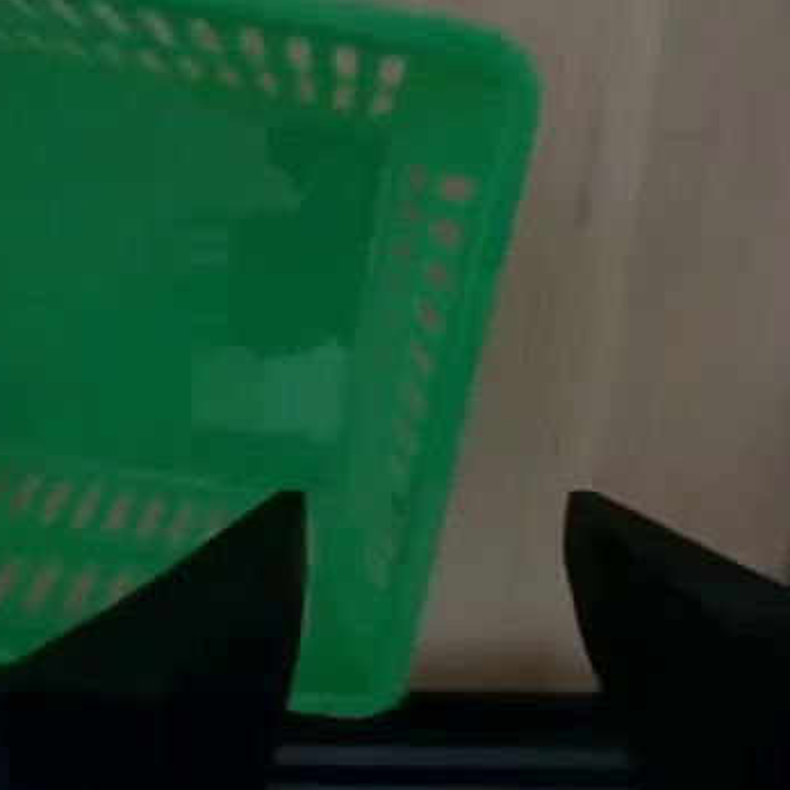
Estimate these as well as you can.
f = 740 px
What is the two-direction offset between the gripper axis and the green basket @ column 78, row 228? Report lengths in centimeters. 8 cm to the left, then 4 cm up
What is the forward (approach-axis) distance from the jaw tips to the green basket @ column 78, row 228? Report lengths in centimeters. 7 cm
